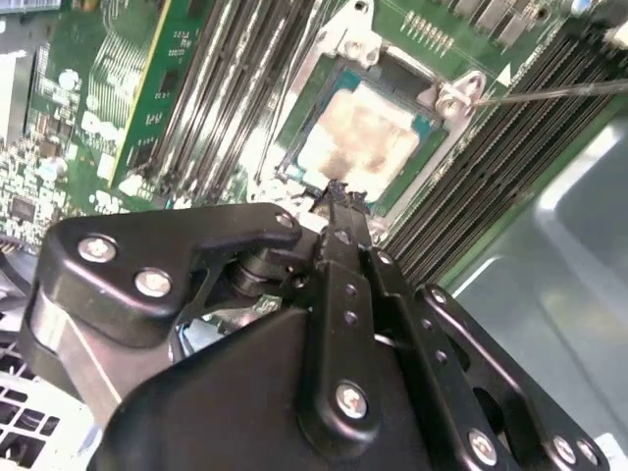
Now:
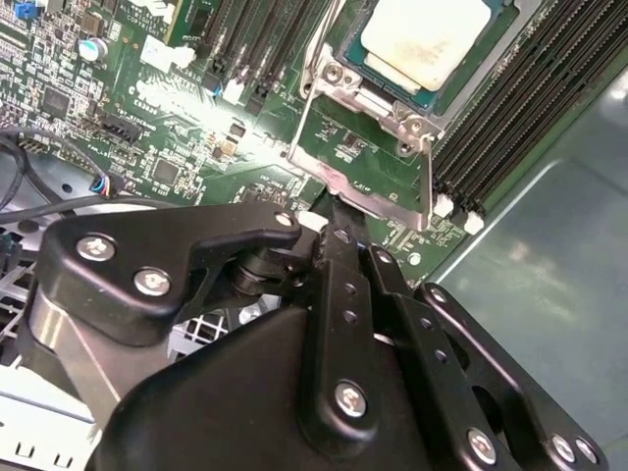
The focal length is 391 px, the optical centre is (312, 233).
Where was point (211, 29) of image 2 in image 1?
[159, 152]
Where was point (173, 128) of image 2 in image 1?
hidden
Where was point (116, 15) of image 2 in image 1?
[72, 139]
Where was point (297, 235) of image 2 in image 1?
on the gripper
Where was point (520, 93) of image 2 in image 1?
[457, 198]
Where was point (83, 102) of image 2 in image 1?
[49, 208]
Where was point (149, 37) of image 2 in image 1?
[104, 155]
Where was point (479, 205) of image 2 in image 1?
hidden
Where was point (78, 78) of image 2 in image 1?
[42, 189]
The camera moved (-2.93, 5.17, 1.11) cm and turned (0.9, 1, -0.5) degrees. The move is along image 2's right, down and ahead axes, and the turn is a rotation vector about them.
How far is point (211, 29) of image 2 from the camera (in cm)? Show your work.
Match in image 1: (159, 152)
Lens distortion: small
Without the rotation = (159, 152) rotated by (-0.9, -1, 0.5) degrees = (152, 156)
Shift in y = 156 − 29 = 127 px
Pixels from centre = 156 − 233 = -77 px
Depth = (focal length × move down − pixels from centre × move ahead) ÷ shift = (391 × 5.17 − (-77) × 1.11) ÷ 127 = (2021.47 − (-85.47)) ÷ 127 = 2106.94 ÷ 127 = 16.6 cm
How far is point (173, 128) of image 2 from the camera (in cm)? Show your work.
Match in image 1: hidden, so can't triangulate
Depth by eye ≈ 19.1 cm
